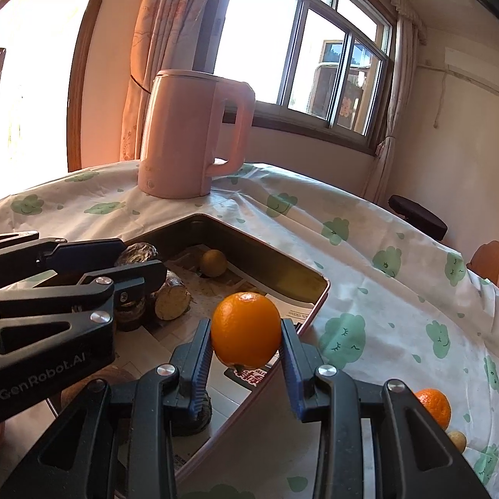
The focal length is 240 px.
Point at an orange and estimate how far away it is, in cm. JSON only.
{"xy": [246, 323], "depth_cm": 10.1}
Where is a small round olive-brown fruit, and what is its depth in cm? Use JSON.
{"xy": [214, 262], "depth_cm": 21.5}
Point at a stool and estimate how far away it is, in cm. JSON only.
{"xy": [417, 215], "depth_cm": 147.7}
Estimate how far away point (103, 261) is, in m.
0.134
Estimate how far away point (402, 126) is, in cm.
165.8
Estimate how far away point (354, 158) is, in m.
1.717
